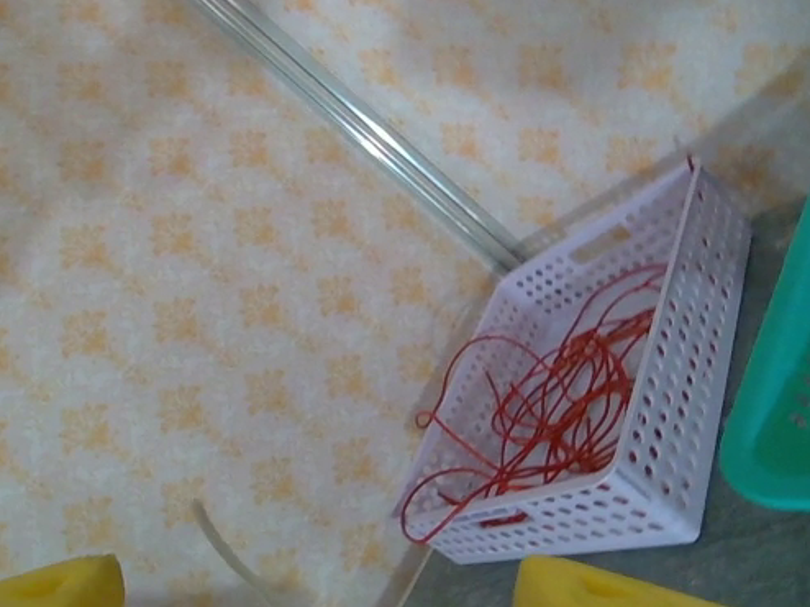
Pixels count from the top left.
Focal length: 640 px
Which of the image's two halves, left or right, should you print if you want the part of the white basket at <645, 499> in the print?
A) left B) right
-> B) right
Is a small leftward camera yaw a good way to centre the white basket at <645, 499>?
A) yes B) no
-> B) no
